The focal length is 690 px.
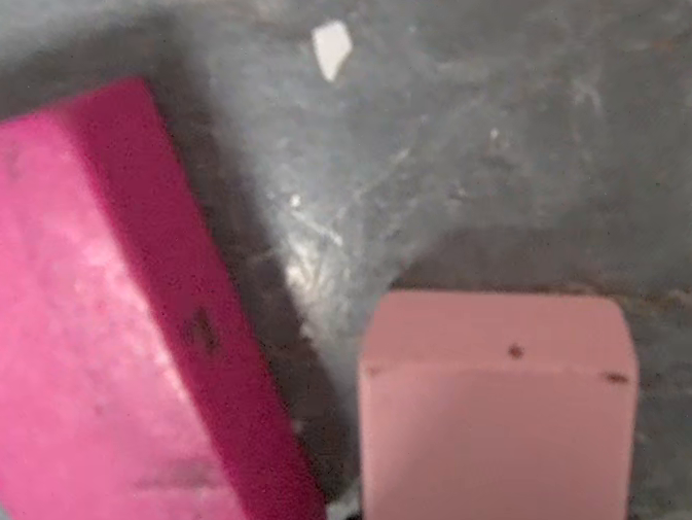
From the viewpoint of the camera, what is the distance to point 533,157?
0.251 feet

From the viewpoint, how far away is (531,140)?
7.6 centimetres

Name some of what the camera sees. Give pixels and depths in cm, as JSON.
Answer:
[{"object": "light pink block", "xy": [498, 425], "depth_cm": 7.4}, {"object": "tilted magenta block", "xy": [75, 360], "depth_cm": 8.4}]

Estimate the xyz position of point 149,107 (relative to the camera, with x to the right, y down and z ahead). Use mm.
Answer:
(-21, -17, 83)

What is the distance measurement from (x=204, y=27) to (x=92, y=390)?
0.039 metres

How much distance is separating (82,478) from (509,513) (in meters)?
0.048

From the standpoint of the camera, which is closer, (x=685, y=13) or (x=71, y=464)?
(x=685, y=13)

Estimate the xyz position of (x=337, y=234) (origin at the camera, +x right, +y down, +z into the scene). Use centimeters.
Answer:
(0.0, -0.3, 8.6)

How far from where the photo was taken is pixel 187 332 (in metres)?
0.082

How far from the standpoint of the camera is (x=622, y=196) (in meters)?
0.076

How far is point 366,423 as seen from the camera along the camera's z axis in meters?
0.078

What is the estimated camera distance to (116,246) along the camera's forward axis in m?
0.077

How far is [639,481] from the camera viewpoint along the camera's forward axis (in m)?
0.090

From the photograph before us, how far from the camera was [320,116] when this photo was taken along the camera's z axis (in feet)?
0.266

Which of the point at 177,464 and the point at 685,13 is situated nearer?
the point at 685,13

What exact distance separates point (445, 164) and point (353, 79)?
14 millimetres

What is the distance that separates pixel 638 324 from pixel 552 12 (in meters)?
0.037
